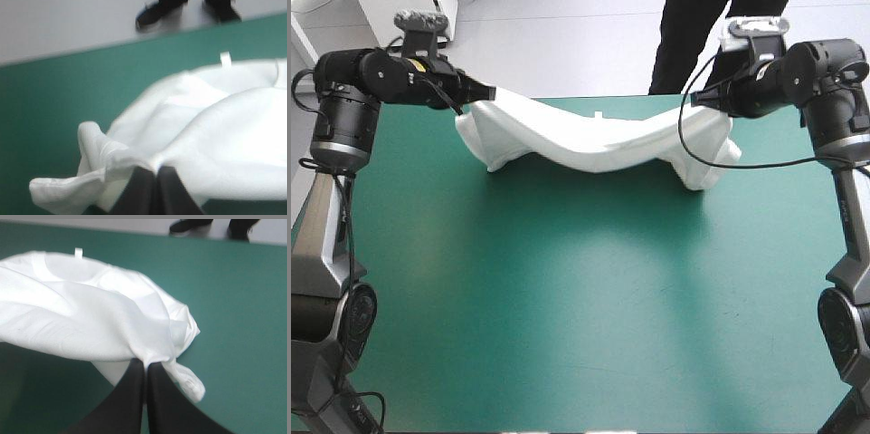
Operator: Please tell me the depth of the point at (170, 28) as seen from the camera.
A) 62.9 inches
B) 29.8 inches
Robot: A
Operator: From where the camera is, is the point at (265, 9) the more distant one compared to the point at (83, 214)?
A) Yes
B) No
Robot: A
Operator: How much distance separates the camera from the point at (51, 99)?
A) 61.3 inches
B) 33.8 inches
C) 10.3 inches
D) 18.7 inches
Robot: D
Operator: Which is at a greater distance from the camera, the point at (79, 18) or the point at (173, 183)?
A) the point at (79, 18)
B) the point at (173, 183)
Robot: A
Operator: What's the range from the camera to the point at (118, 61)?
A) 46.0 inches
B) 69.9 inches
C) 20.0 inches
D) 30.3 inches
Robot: C
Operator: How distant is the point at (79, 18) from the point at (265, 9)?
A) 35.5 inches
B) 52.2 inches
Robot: A
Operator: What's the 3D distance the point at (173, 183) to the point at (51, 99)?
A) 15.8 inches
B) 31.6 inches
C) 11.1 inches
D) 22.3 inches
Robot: A
